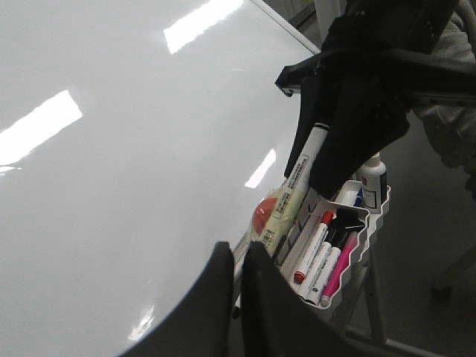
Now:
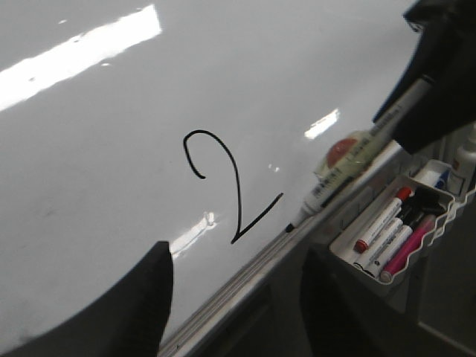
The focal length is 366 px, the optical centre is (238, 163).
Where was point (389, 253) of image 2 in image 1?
[324, 278]
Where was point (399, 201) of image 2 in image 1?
[325, 225]
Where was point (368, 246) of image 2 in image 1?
[305, 275]
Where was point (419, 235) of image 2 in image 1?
[346, 253]
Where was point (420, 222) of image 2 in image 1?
[346, 240]
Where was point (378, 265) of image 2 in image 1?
[317, 292]
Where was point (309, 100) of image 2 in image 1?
[211, 156]
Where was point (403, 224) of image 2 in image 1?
[332, 246]
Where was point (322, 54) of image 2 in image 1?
[216, 114]
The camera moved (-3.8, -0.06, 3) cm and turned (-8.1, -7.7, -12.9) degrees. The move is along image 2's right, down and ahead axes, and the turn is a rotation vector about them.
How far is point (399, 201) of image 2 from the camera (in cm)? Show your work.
Match in image 1: (325, 225)
Lens distortion: small
Without the rotation = (325, 225) rotated by (8.1, 7.7, 12.9) degrees = (366, 198)
Shift in x = 366 − 399 = -33 px
Pixels from centre = 366 − 238 = 128 px
Depth = (focal length × move right − pixels from centre × move ahead) / shift = (366 × (-3.8) − 128 × 3) / (-33) = (-1390.8 − 384) / (-33) = -1774.8 / (-33) = 53.8 cm
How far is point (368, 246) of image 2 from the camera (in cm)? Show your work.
Match in image 1: (305, 275)
Lens distortion: small
Without the rotation = (305, 275) rotated by (8.1, 7.7, 12.9) degrees = (333, 241)
Shift in x = 333 − 368 = -35 px
Pixels from centre = 333 − 238 = 95 px
Depth = (focal length × move right − pixels from centre × move ahead) / shift = (366 × (-3.8) − 95 × 3) / (-35) = (-1390.8 − 285) / (-35) = -1675.8 / (-35) = 47.9 cm
